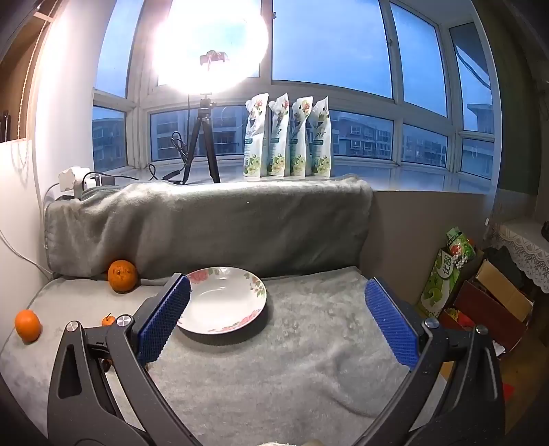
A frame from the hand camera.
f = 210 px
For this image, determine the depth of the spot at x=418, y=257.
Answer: Estimated at 532 millimetres.
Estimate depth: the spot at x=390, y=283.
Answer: The depth is 541 millimetres.
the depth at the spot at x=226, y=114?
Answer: Around 1017 millimetres.
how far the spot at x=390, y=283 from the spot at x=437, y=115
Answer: Roughly 1500 millimetres.
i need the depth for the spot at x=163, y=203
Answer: Approximately 355 millimetres.
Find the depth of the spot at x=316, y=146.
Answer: 561 millimetres or so.
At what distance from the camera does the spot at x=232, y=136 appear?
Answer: It's roughly 1063 millimetres from the lens.
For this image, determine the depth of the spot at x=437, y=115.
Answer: The camera is 1160 millimetres from the spot at x=437, y=115.
